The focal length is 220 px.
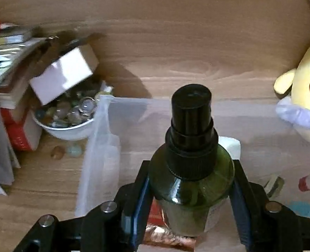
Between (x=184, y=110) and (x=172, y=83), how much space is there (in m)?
0.268

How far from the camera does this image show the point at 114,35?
26.4 centimetres

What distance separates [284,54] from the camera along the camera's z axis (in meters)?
0.302

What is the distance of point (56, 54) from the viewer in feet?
0.670

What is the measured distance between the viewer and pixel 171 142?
0.267ft

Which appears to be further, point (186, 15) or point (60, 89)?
point (186, 15)

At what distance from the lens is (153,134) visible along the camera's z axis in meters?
0.263

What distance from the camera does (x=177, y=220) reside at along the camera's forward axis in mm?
104

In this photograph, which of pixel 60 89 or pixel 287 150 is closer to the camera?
pixel 60 89

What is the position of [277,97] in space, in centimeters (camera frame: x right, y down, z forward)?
(23.5, -5.4, 36.5)

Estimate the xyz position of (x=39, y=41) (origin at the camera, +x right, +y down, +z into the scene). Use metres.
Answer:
(-0.138, -0.094, 0.211)

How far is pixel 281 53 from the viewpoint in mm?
300

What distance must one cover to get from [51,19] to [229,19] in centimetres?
24.4

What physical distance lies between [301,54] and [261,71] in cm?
8.7

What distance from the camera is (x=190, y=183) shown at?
0.290 ft

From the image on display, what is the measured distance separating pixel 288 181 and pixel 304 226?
213mm

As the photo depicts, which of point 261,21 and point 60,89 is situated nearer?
point 60,89
